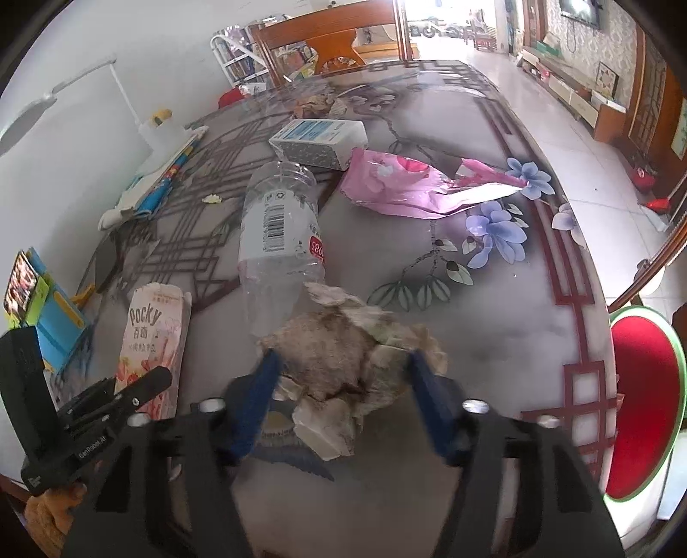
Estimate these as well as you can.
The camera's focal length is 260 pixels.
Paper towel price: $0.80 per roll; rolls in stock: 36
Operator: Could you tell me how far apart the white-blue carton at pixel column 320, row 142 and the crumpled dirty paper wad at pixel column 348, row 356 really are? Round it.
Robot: 22 cm
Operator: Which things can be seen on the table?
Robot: There is a clear plastic bottle, a Pocky package, a shiny pink wrapper, a white and blue carton, crumpled paper and a desk lamp.
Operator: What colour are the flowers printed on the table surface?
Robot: Bluish purple
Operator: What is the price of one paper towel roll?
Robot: $0.80 per roll
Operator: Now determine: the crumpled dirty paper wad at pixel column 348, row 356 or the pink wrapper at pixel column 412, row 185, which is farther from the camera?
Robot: The pink wrapper
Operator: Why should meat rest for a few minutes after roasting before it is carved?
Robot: Resting lets the juices settle back through the meat, so less runs out when it is cut.
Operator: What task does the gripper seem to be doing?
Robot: Picking up crumpled paper
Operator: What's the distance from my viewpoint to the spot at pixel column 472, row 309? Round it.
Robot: 16 cm
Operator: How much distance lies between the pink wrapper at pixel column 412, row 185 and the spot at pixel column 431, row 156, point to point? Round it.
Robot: 10 cm
